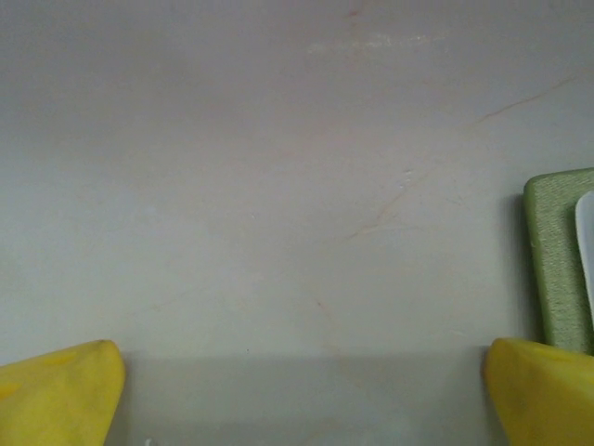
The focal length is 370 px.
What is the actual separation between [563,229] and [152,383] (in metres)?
0.12

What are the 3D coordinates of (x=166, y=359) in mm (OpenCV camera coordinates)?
(-36, 37, 100)

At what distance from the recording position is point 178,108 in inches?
3.96

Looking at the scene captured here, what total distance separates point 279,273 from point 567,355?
68 millimetres

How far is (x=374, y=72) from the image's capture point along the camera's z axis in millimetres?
98

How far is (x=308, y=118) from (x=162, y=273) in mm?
58

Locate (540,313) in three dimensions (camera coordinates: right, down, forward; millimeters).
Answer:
(63, 24, 94)

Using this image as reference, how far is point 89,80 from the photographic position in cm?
10.2

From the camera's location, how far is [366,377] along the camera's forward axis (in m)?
0.10

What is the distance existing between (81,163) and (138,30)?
4.1 cm

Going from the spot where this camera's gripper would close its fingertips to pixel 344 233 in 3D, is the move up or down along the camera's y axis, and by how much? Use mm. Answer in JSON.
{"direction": "up", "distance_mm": 32}

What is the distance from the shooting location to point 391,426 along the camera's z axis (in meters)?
0.10

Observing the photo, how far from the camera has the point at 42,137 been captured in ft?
0.34

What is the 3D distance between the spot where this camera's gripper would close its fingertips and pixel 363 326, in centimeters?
1.8

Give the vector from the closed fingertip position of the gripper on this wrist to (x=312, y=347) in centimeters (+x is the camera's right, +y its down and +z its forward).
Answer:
(0.2, -0.2, 0.4)

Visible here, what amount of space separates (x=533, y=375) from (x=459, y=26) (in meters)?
0.09

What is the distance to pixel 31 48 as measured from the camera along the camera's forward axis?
103mm

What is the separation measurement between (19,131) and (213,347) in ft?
0.27

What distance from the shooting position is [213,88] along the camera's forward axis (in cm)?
10.0

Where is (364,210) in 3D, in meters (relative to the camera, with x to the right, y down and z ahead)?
(0.018, -0.003, 0.098)

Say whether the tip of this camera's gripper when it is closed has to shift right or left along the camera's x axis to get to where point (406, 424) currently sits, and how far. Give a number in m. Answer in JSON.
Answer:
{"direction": "right", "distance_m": 0.027}

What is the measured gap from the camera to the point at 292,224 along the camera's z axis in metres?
0.10
